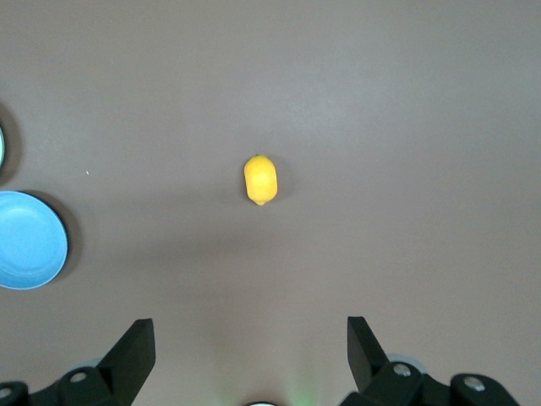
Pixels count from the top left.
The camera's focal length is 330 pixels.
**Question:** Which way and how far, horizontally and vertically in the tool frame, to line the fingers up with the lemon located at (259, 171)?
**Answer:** Left: 0.8 cm and up: 6.9 cm

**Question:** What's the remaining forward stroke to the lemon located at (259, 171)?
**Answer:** 42.5 cm

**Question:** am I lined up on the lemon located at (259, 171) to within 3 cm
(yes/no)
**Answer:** No

